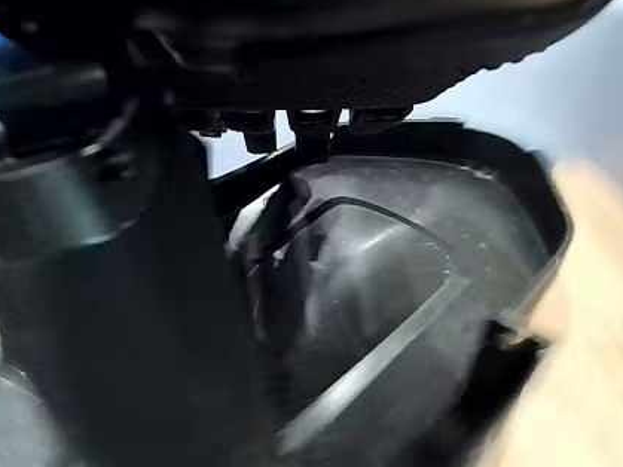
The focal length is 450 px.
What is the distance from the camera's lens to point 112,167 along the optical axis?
0.193ft

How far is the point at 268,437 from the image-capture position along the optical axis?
89 mm

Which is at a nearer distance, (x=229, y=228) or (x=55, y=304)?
(x=55, y=304)

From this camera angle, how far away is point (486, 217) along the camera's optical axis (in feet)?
0.710

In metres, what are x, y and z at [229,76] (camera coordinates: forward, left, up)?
(0.065, 0.012, 0.023)

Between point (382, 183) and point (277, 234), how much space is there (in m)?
0.073

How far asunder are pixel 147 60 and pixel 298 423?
10.3 cm

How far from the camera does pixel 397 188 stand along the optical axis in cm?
22.5

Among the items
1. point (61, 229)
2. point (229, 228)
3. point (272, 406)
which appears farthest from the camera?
point (229, 228)

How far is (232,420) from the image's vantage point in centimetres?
8.1

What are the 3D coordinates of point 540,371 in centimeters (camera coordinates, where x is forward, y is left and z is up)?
(20.1, -9.5, -5.7)

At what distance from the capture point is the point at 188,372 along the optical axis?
0.073 m

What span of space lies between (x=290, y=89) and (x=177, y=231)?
29 millimetres

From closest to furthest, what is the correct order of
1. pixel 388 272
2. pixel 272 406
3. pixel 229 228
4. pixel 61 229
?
1. pixel 61 229
2. pixel 272 406
3. pixel 229 228
4. pixel 388 272

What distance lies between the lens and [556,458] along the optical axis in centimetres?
17.2

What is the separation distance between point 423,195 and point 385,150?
1.56 inches

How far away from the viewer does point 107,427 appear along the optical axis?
7.3cm

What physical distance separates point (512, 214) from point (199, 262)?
0.183 metres

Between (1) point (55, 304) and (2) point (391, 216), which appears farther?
(2) point (391, 216)

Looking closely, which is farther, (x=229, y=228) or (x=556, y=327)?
(x=556, y=327)

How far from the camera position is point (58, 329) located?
0.212ft

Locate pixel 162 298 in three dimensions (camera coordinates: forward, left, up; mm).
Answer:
(66, 23, -10)
